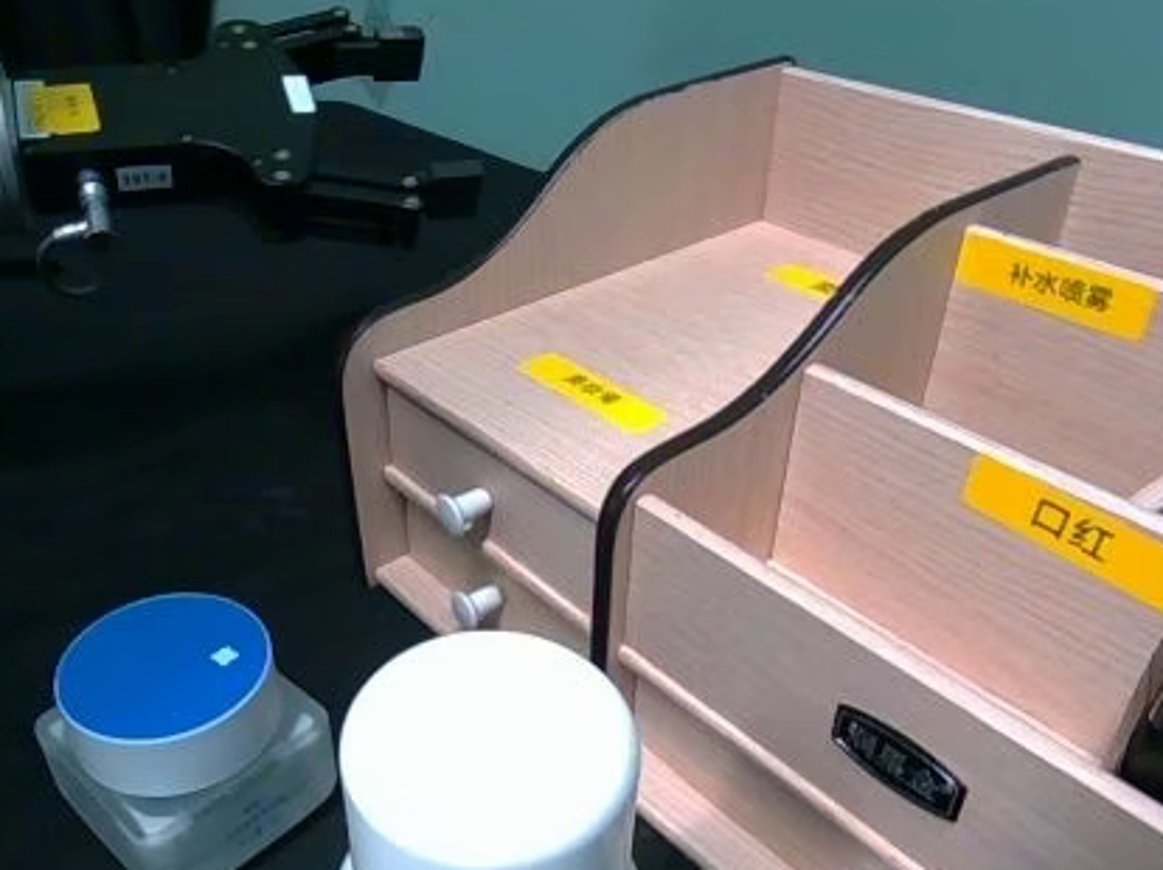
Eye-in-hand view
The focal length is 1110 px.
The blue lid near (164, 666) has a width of 5 centimeters.
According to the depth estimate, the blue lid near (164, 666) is 27 centimeters from the camera.
